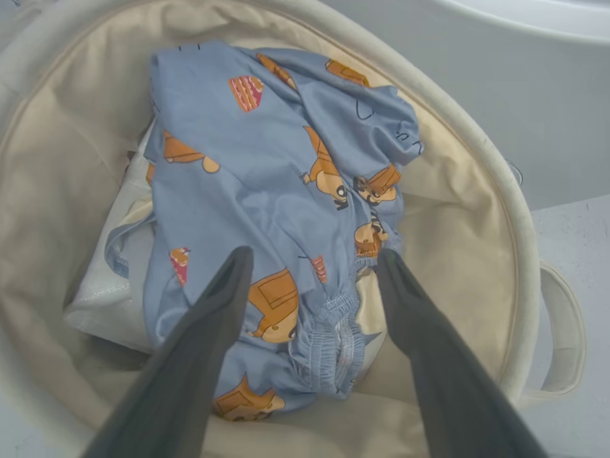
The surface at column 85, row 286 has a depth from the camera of one hundred ninety-five millimetres.
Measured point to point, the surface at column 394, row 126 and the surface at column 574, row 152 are one hundred eighty millimetres apart.
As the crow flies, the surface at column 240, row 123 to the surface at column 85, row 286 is one hundred thirty-five millimetres.
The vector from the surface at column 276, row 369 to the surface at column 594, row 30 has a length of two hundred sixty-four millimetres.
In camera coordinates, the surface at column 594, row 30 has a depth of one hundred fifty-five millimetres.
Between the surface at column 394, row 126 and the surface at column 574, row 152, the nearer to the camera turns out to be the surface at column 394, row 126.
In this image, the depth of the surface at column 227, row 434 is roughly one hundred seventy-four millimetres.
